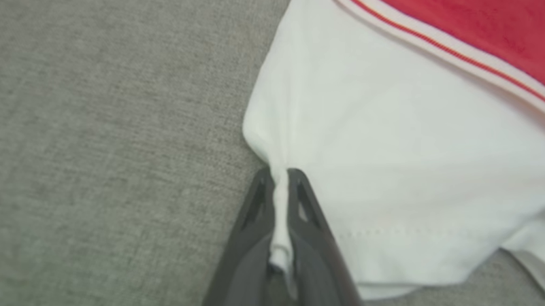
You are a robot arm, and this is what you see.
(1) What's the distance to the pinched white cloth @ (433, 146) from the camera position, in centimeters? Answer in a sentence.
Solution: From where the picture was taken, the pinched white cloth @ (433, 146) is about 11.0 centimeters away.
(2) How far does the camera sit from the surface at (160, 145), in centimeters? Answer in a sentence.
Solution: The surface at (160, 145) lies at roughly 10.2 centimeters from the camera.
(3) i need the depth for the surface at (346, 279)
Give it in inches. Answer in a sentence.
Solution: Relative to the camera, the surface at (346, 279) sits at a depth of 2.6 inches.
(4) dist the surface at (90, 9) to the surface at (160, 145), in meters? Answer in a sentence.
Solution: Between the surface at (90, 9) and the surface at (160, 145), the distance is 0.069 meters.
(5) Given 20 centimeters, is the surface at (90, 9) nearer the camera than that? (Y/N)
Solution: Y
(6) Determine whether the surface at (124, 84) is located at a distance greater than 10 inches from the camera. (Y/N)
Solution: N
